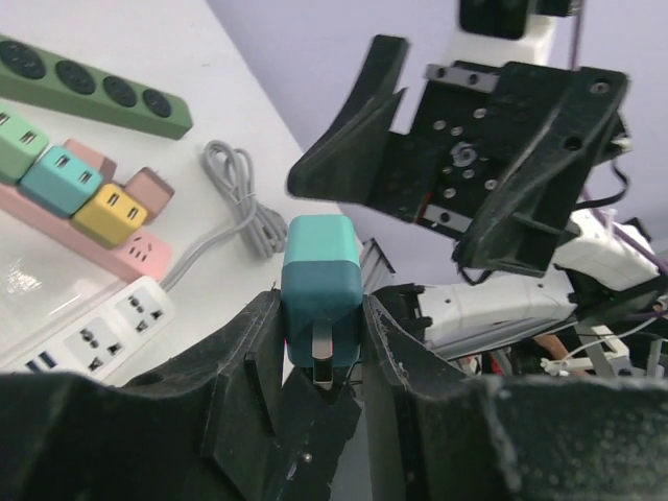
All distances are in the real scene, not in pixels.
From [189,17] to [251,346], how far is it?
72.2 centimetres

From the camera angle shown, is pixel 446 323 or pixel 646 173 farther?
pixel 646 173

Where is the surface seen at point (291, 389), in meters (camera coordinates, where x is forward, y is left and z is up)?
(0.501, 0.057, -0.166)

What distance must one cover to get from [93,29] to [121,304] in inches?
13.84

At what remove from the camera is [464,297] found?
52.5 centimetres

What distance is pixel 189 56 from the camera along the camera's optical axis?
0.607 metres

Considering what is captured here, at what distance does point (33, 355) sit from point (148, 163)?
0.834 ft

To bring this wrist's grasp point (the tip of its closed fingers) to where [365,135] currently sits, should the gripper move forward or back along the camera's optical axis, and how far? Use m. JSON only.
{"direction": "forward", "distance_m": 0.072}

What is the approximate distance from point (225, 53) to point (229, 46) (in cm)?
2.7

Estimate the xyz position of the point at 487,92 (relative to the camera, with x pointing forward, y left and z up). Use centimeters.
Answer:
(22.4, -8.2, 8.9)

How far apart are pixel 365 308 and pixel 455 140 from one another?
0.152 metres

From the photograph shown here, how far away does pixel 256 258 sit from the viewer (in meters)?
0.549

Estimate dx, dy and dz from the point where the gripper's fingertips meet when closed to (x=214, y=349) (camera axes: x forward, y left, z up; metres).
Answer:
(-0.060, 0.023, -0.005)

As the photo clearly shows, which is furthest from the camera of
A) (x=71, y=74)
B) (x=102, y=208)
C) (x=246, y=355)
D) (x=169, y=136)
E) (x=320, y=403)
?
(x=320, y=403)

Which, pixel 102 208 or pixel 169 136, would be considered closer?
pixel 102 208

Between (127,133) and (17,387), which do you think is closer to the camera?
(17,387)

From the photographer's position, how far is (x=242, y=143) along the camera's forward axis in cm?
63.1

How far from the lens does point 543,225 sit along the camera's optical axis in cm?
19.7

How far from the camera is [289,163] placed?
0.725 meters

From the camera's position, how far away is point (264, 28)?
0.731 metres

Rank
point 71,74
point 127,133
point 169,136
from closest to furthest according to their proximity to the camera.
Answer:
1. point 71,74
2. point 127,133
3. point 169,136

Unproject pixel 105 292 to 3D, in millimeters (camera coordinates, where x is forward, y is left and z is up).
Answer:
(364, 209, -35)

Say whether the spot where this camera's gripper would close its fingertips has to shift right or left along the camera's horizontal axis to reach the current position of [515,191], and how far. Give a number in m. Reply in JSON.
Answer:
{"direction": "right", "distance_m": 0.078}

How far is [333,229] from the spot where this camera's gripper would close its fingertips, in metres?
0.026

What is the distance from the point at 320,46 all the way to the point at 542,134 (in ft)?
2.063

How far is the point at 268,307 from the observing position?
4.78 inches

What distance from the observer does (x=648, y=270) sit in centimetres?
43.0
